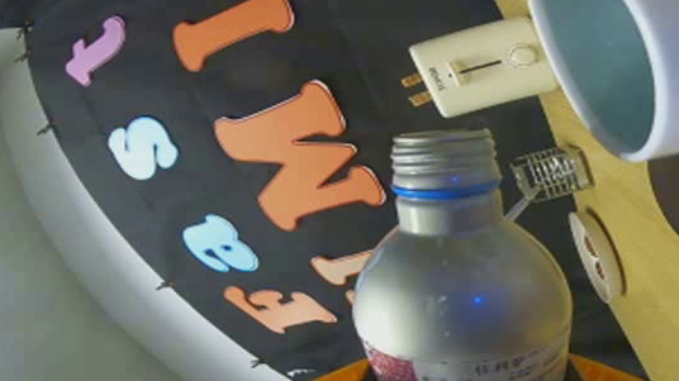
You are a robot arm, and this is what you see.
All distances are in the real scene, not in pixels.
Kindly provide the distance between pixel (446,342) and pixel (289,247). -> approx. 103.9 centimeters
Tell me the distance between pixel (332,265) and the bottle near (463,315). -> approx. 106.9 centimeters
Need to know if the bottle near (463,315) is further from the camera than pixel (274,351). (Y/N) -> N
What distance is pixel (302,191) from the camera at? -> approx. 99.2 centimeters
From the camera, how far is pixel (332,265)? -> approx. 113.9 centimeters
Which lies at the greater depth: pixel (446,342) or pixel (313,277)? -> pixel (313,277)
Which is the more distant of pixel (289,247) and pixel (483,87)? -> pixel (289,247)
